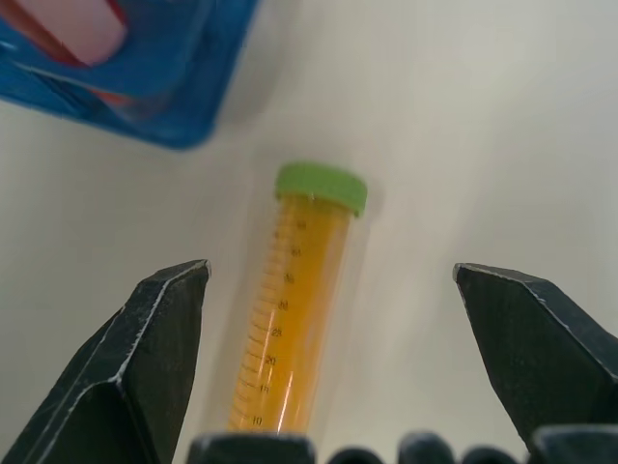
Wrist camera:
**Question:** Can you tell if point (543, 331) is more than 10 centimetres away from the camera? Write 1 for yes and 0 for no.
**Answer:** 0

**Question:** From this vantage point, how far off is point (334, 188) in cm?
**Answer:** Approximately 14.7 centimetres.

**Question:** Find the difference in distance from the camera, point (354, 137) versus the tube at (294, 320). Report lengths in cm.
**Answer:** Approximately 2.9 centimetres.

